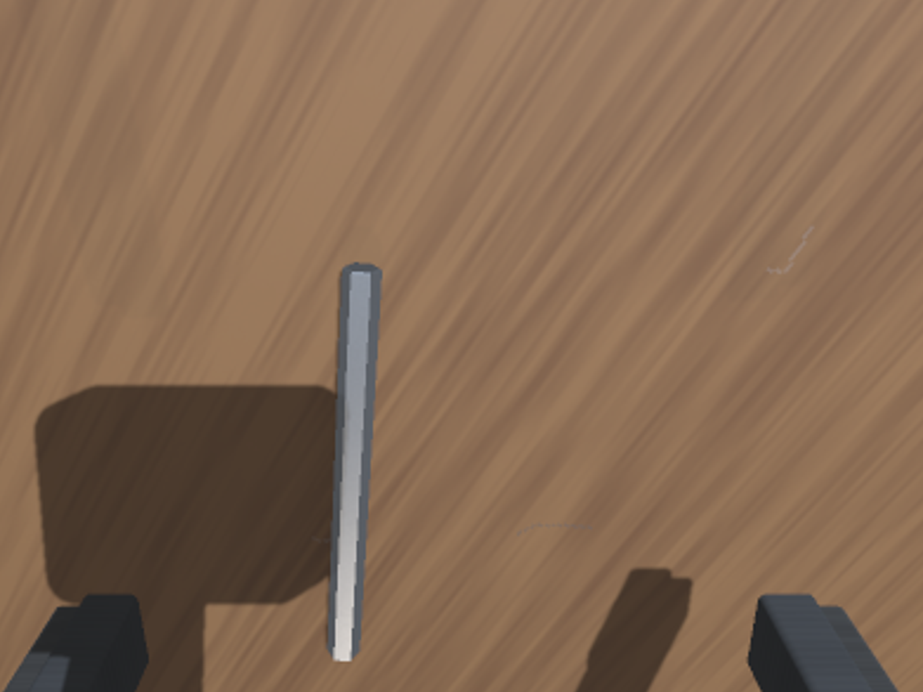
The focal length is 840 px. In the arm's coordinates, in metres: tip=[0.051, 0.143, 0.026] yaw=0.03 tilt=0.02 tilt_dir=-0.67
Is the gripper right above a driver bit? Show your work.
Driver bit: pixel (352, 454)
Spot straight below the gripper: (441, 490)
Offset right in the picture ≈ -0.016 m
Offset up in the picture ≈ 0.011 m
Picture right, in the arm's axes = (cos(yaw), sin(yaw)) = (cos(0.03), sin(0.03)) = (1.000, 0.030)
Picture up, in the arm's axes = (-sin(yaw), cos(yaw)) = (-0.030, 1.000)
Move = offset right × picture right + offset up × picture up = -0.016 × (1.000, 0.030) + 0.011 × (-0.030, 1.000) = (-0.016, 0.011) m
New position = tip + move = (0.051, 0.143) + (-0.016, 0.011) = (0.035, 0.154) m
Distance to move = √((-0.016)² + 0.011²) = 0.019 m
Lined up (within 0.02 m)? 0.019 < 0.02, so yes
